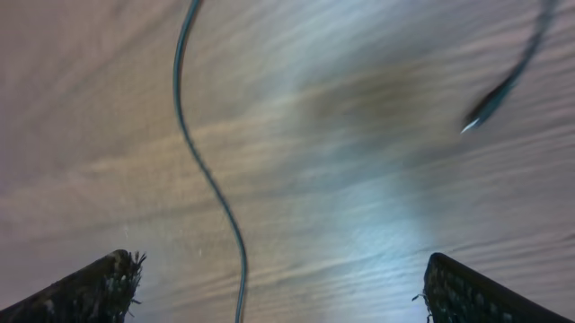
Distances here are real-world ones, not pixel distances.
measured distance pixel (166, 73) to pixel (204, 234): 16.9 centimetres
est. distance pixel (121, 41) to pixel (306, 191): 21.1 centimetres
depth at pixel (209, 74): 24.6 centimetres
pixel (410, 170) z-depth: 23.5 centimetres
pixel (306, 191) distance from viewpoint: 26.5 centimetres
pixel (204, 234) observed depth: 31.5 centimetres
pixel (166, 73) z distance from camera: 25.6 centimetres
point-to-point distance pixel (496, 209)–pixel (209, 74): 25.8 centimetres
